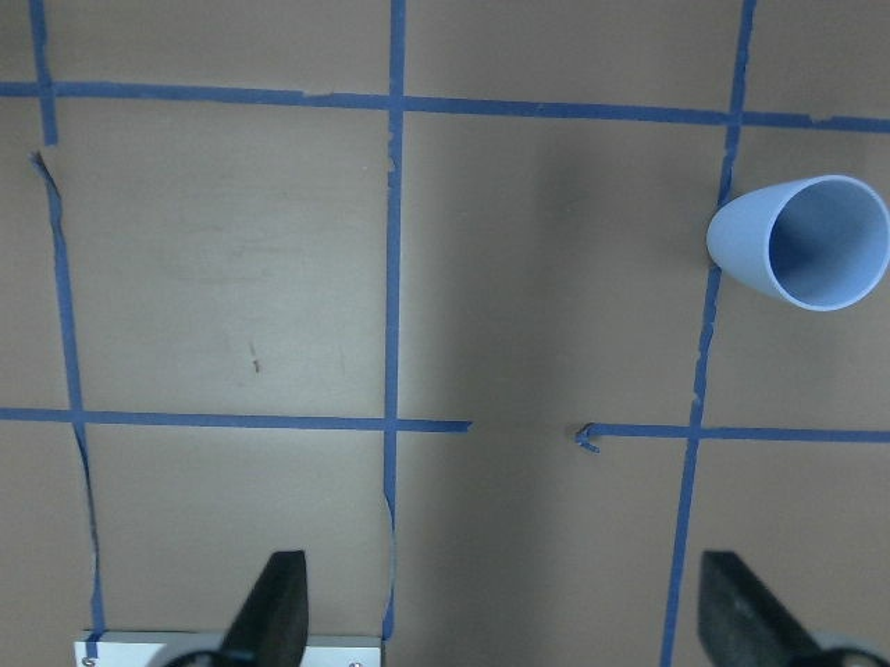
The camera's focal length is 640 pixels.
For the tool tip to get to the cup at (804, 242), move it 23.2 cm to the right, 8.9 cm up and 30.1 cm forward.
